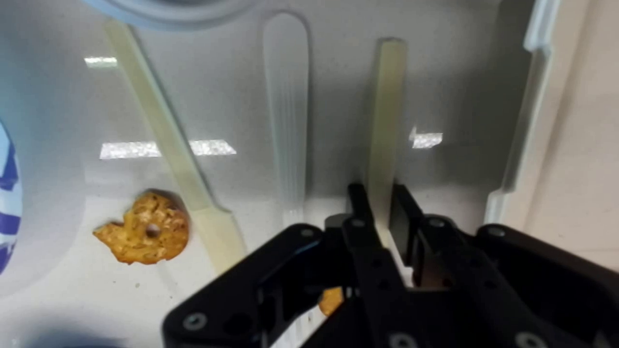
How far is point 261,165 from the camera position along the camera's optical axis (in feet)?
0.515

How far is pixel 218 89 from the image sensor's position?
0.464 feet

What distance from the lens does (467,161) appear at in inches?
6.58

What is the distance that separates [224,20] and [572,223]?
196 mm

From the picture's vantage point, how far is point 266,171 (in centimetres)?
15.8

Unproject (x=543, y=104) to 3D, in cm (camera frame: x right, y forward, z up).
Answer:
(10.3, 15.8, 3.2)

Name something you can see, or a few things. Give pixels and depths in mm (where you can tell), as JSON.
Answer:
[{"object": "pale cream-white utensil handle", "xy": [391, 82], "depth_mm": 147}, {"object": "clear-white utensil", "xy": [286, 67]}]

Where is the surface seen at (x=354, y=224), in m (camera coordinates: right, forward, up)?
(0.015, 0.126, -0.017)

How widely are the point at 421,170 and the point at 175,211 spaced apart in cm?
11.4

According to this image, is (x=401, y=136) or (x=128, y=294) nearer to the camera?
(x=401, y=136)

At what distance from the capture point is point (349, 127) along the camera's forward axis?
6.05 inches

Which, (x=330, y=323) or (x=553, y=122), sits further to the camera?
(x=553, y=122)

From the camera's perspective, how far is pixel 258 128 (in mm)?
150

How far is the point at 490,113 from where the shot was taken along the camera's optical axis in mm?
158

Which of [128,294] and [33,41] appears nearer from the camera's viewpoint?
[33,41]

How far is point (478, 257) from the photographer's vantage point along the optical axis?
100mm

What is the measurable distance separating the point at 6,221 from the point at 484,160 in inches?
7.52

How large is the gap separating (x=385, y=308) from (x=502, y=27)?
0.411 feet
